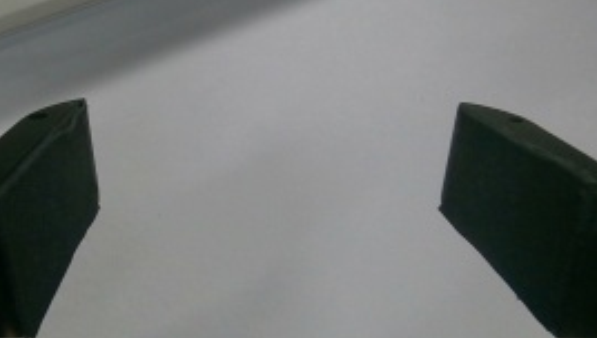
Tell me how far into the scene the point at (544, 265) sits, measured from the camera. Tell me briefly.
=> Around 3.5 in.
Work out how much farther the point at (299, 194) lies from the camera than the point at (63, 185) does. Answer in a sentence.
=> The gap is 4.8 in.
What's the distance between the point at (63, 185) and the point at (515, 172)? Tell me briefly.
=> ~3.3 in
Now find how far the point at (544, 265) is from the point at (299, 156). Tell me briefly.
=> Best guess: 5.4 in.
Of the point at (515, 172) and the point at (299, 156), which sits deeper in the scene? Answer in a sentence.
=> That would be the point at (299, 156).
